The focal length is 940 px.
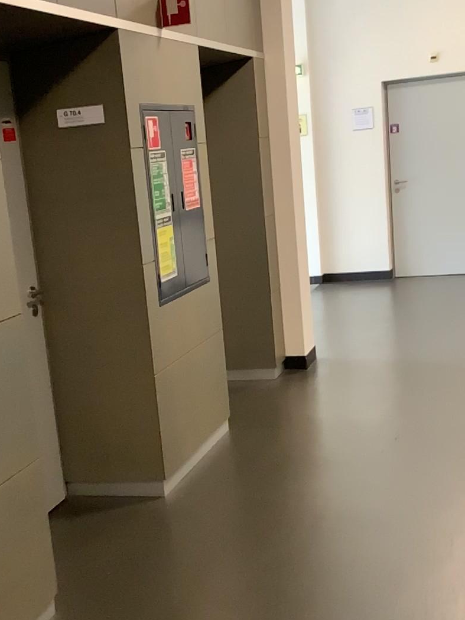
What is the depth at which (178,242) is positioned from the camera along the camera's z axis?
15.5ft

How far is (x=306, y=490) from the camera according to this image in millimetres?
4256

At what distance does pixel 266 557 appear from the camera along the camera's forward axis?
11.8 ft

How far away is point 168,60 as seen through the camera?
461cm

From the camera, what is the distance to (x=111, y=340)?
422 cm

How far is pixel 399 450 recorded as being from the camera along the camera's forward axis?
4.67m

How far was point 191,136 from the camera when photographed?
16.2 ft

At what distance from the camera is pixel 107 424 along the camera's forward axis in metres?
4.30

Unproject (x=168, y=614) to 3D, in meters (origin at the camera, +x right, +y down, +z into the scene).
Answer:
(-0.22, 1.05, 3.20)

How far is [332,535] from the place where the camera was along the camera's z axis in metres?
3.76

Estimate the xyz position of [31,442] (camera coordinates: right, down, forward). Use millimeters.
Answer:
(-693, 456, 3210)

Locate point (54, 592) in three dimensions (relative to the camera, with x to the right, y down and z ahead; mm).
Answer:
(-649, 1027, 3368)
